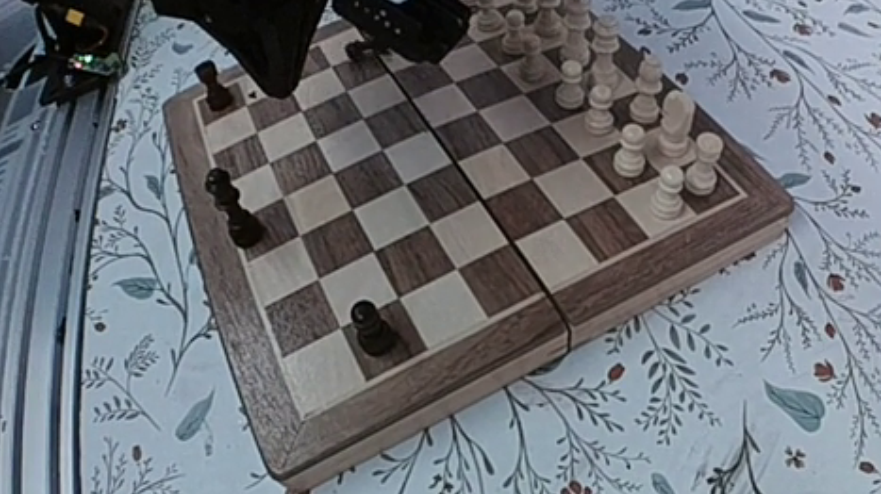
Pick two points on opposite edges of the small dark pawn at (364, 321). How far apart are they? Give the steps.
Actual size ≈ 2.5 cm
Edges: (353, 305), (385, 351)
Apparent size = √((385 − 353)² + (351 − 305)²) = 56 px
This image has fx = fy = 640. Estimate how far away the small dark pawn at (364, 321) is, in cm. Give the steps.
Depth = focal length × actual size ÷ apparent size = 640 × 2.5 ÷ 56 = 28.6 cm
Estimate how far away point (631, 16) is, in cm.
43.8
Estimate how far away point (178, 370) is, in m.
0.296
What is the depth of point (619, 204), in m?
0.313
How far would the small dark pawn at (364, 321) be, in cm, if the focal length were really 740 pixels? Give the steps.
Depth = focal length × actual size ÷ apparent size = 740 × 2.5 ÷ 56 = 33.0 cm
